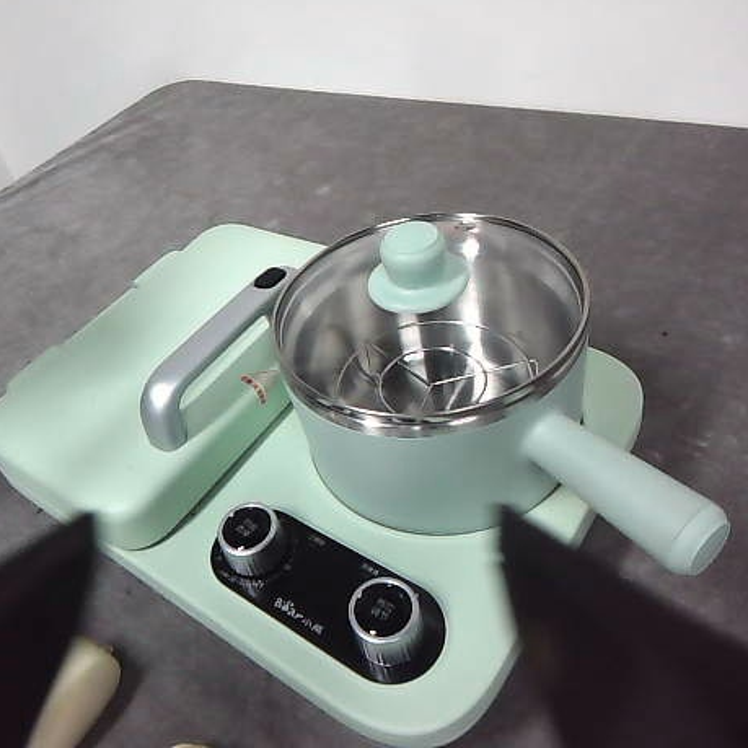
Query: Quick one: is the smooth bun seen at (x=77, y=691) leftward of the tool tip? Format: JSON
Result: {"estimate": true}
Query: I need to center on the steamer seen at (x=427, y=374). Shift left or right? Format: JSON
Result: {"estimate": "right"}
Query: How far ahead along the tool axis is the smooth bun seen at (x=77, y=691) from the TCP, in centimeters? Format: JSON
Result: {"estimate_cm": 19.1}
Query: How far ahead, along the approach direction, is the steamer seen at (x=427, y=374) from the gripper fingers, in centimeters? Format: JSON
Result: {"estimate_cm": 25.3}
